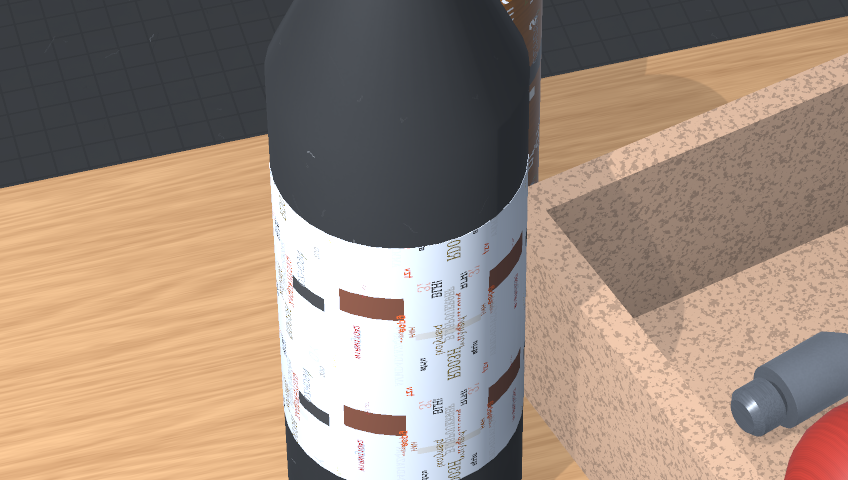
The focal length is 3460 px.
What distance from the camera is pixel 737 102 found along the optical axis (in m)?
1.134

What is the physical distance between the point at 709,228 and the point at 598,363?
97mm

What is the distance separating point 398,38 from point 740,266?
0.265 m

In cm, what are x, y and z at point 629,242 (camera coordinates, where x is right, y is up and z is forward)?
(6.8, -0.1, 113.6)

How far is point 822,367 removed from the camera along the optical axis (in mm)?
1122

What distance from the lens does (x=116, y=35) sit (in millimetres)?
2609

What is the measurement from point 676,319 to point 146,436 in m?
0.183

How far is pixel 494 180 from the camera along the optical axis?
0.985 metres

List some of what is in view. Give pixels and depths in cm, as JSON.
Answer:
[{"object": "plug", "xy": [794, 385], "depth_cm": 111.8}]

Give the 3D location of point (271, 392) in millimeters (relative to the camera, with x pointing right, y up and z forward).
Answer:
(-51, -51, 1149)

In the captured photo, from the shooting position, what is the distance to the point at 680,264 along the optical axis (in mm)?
1159

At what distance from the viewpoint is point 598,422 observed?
109.6 cm

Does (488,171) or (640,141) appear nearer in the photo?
(488,171)

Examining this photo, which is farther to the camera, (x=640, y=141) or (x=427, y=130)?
(x=640, y=141)

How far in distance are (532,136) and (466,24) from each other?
191 millimetres

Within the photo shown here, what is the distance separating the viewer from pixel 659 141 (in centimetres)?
112.2

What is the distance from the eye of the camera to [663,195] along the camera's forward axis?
1128mm

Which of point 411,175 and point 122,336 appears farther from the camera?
point 122,336
